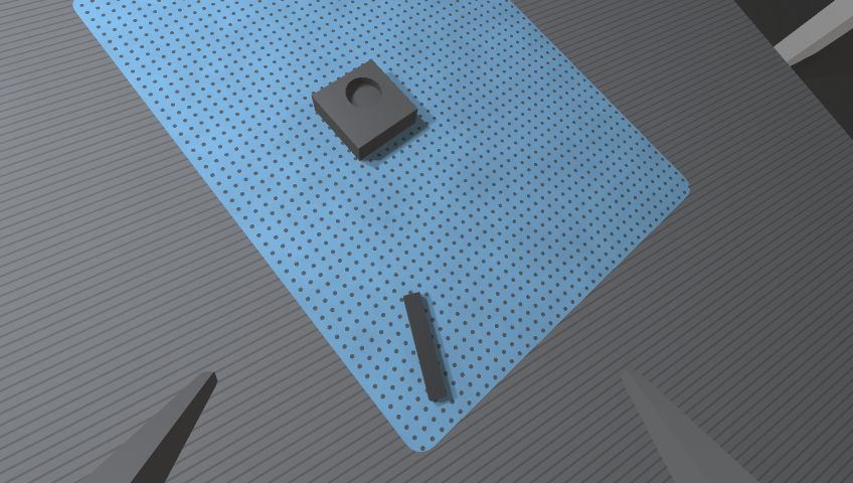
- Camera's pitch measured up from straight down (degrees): 18
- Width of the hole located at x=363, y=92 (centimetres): 4
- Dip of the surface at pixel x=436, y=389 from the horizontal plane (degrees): 0
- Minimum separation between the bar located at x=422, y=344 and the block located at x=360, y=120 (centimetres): 15
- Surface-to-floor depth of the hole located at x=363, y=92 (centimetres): 1
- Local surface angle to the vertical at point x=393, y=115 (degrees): 90
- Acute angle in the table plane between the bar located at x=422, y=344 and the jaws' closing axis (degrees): 75
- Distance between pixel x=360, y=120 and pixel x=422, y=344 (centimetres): 23
